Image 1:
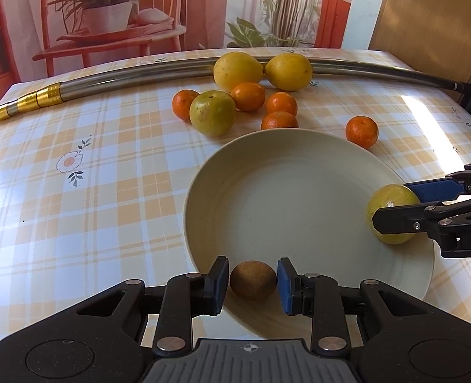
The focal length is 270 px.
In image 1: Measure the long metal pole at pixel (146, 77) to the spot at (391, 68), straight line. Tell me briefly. Close to 42.9 centimetres.
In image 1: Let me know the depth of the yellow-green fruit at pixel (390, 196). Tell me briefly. Depth: 18.5 centimetres.
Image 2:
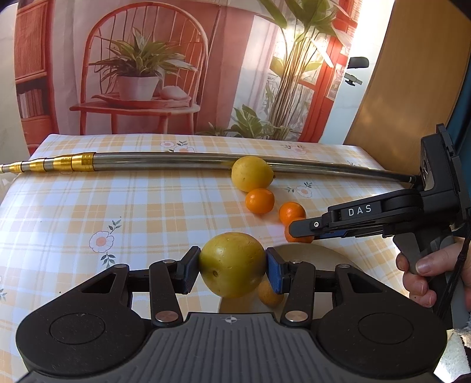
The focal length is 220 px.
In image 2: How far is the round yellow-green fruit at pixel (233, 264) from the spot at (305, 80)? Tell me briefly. Somewhere around 75.4 centimetres.
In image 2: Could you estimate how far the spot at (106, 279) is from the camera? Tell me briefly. About 7.9 centimetres from the camera.
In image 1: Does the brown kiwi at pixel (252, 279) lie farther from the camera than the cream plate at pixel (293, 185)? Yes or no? No
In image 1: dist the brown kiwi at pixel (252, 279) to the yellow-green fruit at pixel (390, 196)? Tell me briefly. My estimate is 12.7 centimetres.
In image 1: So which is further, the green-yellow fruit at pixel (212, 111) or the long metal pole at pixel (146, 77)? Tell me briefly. The long metal pole, it's more distant.
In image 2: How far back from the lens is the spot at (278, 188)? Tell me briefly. 36.1 centimetres from the camera.
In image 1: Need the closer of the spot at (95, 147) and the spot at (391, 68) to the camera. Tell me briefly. I'd say the spot at (95, 147).
